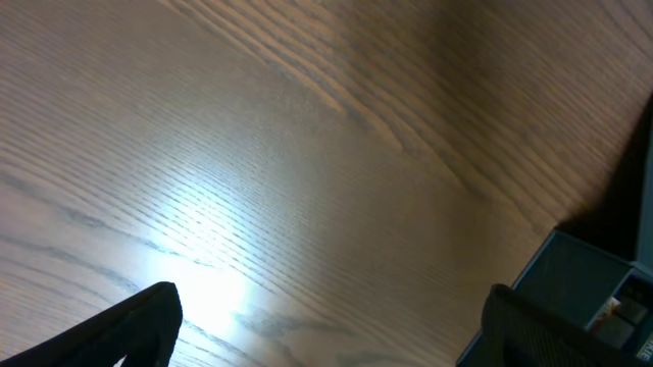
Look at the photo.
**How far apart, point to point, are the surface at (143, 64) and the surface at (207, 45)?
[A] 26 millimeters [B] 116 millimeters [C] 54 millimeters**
C

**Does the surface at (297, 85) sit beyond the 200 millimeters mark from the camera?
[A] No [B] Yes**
B

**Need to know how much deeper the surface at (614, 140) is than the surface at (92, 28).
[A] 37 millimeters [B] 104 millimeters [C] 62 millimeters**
C

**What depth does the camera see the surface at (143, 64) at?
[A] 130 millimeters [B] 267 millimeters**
B

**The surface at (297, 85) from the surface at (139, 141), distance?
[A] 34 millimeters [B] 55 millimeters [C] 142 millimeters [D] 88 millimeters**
C

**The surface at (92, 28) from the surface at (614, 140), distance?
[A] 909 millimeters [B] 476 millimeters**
B

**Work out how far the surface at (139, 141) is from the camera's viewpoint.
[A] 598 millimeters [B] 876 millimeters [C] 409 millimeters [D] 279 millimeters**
D

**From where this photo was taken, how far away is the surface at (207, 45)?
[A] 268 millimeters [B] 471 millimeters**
A

